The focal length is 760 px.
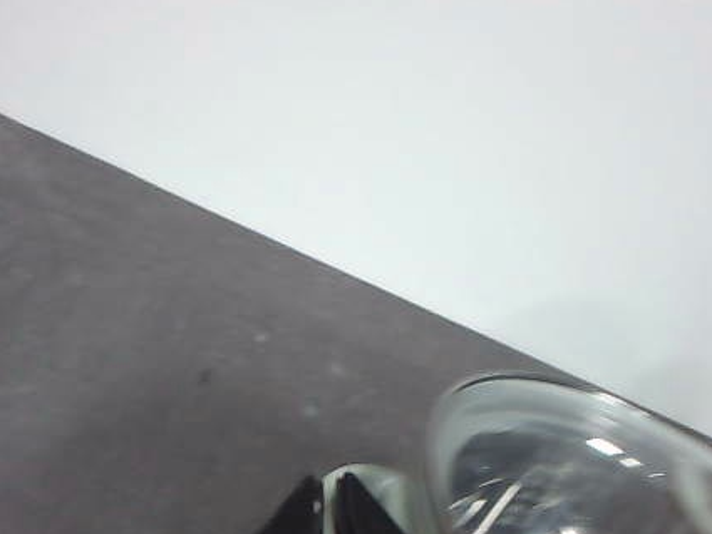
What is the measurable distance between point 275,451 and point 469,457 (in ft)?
0.593

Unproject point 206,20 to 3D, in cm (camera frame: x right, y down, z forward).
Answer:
(-13.3, -21.8, 69.1)

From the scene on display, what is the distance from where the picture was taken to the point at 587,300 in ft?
2.585

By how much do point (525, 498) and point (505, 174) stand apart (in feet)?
1.375

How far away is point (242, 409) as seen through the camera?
493mm

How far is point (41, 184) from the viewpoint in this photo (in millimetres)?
661

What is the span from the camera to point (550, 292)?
786 mm

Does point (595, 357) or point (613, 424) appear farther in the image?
point (595, 357)

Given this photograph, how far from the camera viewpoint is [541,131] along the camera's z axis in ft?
2.358

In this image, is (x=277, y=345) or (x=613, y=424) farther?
(x=277, y=345)

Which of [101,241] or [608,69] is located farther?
[608,69]

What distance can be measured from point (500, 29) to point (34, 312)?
0.454 metres

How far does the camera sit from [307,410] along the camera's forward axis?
20.77 inches

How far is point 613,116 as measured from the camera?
712 millimetres

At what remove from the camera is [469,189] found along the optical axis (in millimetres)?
743

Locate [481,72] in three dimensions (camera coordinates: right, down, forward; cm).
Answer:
(11.2, -17.4, 69.9)

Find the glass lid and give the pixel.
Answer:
(570, 499)

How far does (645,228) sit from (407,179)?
237 millimetres
